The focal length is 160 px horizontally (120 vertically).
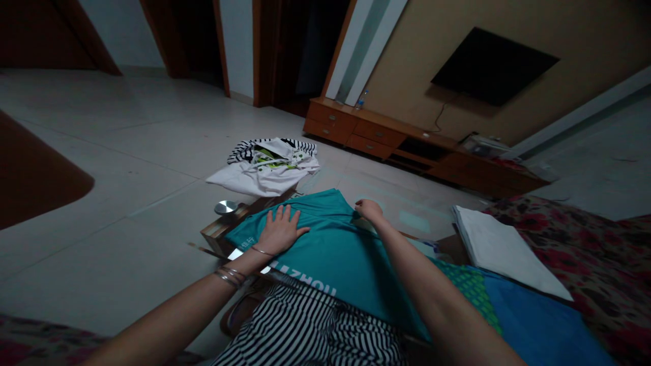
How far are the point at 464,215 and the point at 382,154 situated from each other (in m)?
1.288

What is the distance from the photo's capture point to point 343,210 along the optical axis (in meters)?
0.502

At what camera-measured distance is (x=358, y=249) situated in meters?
0.417

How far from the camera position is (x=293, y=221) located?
16.23 inches

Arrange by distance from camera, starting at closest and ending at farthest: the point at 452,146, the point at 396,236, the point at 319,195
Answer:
1. the point at 396,236
2. the point at 319,195
3. the point at 452,146

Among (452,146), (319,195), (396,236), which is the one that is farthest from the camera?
(452,146)

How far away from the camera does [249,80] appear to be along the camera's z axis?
1878mm

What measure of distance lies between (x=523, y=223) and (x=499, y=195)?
140.6cm

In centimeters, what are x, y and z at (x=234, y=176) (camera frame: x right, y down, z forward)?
(-28.8, -4.8, 48.9)

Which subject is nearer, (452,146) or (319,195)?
(319,195)

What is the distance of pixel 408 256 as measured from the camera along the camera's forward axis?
284 mm

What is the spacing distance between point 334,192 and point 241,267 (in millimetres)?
371

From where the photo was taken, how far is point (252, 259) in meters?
0.285

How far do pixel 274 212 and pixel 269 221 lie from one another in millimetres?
44

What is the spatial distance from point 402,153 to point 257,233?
5.872 ft

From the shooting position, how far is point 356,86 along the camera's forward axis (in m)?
1.630

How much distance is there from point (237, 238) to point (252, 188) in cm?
19.6

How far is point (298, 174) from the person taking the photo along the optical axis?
545 mm

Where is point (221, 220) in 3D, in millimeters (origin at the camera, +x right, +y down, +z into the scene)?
(-305, 124, 456)

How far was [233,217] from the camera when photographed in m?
0.478

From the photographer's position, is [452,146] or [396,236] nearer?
[396,236]

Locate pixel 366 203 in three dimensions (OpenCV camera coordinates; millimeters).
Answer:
(105, 57, 436)
